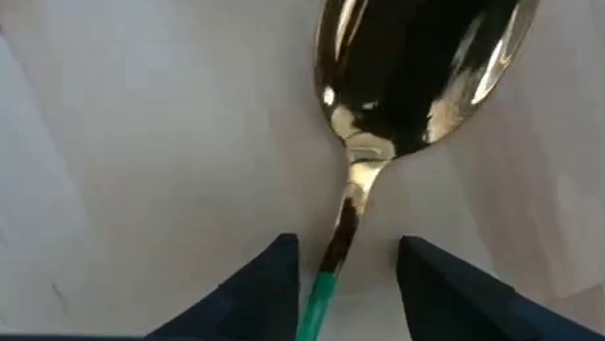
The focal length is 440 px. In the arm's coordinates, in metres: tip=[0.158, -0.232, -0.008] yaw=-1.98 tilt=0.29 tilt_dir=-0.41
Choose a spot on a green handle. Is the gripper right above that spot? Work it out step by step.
Green handle: pixel (310, 329)
Going straight down, the gripper lands at: (341, 259)
Gap right in the picture ≈ -0.008 m
Gap up in the picture ≈ -0.017 m
Picture right, in the arm's axes = (cos(yaw), sin(yaw)) = (cos(-1.98), sin(-1.98)) = (-0.398, -0.917)
Picture up, in the arm's axes = (-sin(yaw), cos(yaw)) = (0.917, -0.398)
Move = gap right · picture right + gap up · picture up = -0.008 · (-0.398, -0.917) + (-0.017) · (0.917, -0.398) = (-0.012, 0.014) m
New position = tip + move = (0.158, -0.232) + (-0.012, 0.014) = (0.146, -0.218) m
Length of the move = √((-0.012)² + 0.014²) = 0.018 m
Lined up (within 0.02 m)? 0.018 < 0.02, so yes
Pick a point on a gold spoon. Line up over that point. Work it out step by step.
Gold spoon: pixel (425, 38)
Going straight down, the gripper lands at: (341, 259)
Gap right in the picture ≈ 0.016 m
Gap up in the picture ≈ 0.051 m
Picture right, in the arm's axes = (cos(yaw), sin(yaw)) = (cos(-1.98), sin(-1.98)) = (-0.398, -0.917)
Picture up, in the arm's axes = (-sin(yaw), cos(yaw)) = (0.917, -0.398)
Move = gap right · picture right + gap up · picture up = 0.016 · (-0.398, -0.917) + 0.051 · (0.917, -0.398) = (0.040, -0.035) m
New position = tip + move = (0.158, -0.232) + (0.040, -0.035) = (0.198, -0.267) m
Length of the move = √(0.040² + (-0.035)²) = 0.053 m
Lined up to begin with (within 0.02 m)? 0.053 ≥ 0.02, so no
